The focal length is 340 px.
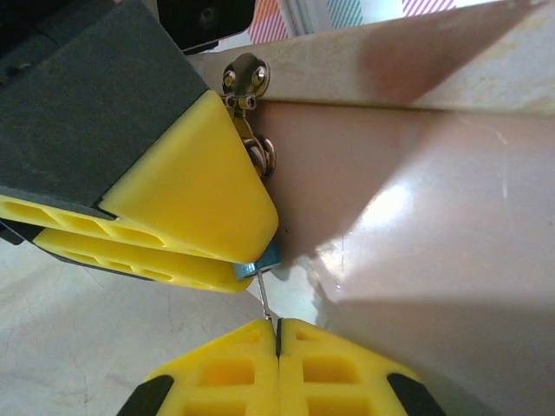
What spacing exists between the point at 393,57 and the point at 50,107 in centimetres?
6.6

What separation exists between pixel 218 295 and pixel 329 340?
185 mm

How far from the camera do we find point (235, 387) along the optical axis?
0.199 ft

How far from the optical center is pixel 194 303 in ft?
0.832

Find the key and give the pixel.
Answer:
(262,286)

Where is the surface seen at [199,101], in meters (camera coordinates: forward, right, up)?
(0.077, -0.017, 0.024)

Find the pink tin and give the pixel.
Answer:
(416, 217)

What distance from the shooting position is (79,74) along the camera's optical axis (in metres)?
0.067

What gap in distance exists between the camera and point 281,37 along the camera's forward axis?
0.716m

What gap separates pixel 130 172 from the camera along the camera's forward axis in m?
0.069

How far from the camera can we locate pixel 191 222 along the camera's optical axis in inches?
2.97

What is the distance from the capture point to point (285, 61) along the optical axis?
0.083m

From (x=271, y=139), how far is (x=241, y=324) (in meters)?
0.160

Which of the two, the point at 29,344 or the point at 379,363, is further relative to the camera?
the point at 29,344

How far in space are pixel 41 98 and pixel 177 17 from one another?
0.281 feet

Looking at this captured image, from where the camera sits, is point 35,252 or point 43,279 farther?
point 35,252

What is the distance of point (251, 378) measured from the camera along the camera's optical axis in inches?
2.84

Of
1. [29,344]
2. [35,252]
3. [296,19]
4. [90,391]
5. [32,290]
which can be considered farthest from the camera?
[296,19]

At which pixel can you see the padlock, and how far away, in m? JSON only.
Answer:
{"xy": [268, 258], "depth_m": 0.100}

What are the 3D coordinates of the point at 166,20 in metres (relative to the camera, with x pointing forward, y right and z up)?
(0.131, -0.042, 0.073)
